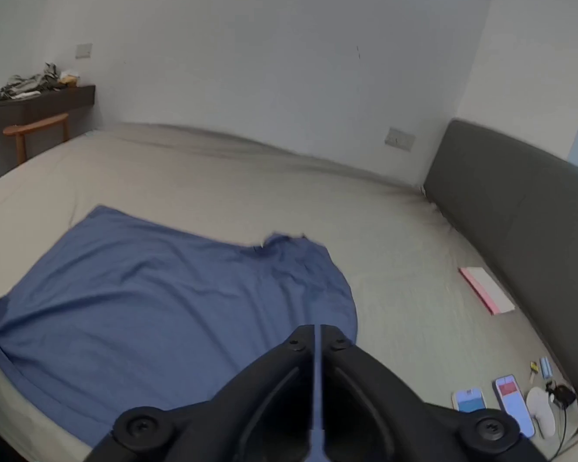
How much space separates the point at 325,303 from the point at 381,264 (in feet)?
0.79

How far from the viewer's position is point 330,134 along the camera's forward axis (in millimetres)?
1293

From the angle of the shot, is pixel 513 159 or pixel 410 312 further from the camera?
pixel 513 159

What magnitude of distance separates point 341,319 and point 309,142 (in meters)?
1.10

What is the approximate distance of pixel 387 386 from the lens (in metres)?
0.06

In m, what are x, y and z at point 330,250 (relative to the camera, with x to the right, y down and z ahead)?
(0.109, 0.051, 0.646)

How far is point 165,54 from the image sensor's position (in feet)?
3.52

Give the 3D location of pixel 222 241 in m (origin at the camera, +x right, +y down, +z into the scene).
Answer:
(-0.159, 0.026, 0.576)

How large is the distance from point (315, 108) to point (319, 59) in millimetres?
273

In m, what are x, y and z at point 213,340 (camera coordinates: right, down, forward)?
(-0.126, 0.176, 0.367)

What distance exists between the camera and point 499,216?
724mm

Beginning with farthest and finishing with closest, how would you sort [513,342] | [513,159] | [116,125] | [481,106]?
[116,125] → [481,106] → [513,159] → [513,342]

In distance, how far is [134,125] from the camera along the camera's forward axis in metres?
1.23

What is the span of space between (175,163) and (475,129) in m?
1.37

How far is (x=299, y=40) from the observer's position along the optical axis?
40.57 inches

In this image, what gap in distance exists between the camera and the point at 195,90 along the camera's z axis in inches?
47.00

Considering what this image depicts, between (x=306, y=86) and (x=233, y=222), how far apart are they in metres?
0.93

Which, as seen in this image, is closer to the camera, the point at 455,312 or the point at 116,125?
the point at 455,312

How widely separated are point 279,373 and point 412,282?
0.62 meters

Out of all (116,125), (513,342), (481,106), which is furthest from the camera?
(116,125)

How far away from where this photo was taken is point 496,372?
0.36 meters

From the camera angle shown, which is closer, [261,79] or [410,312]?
[410,312]

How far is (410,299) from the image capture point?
0.54 meters
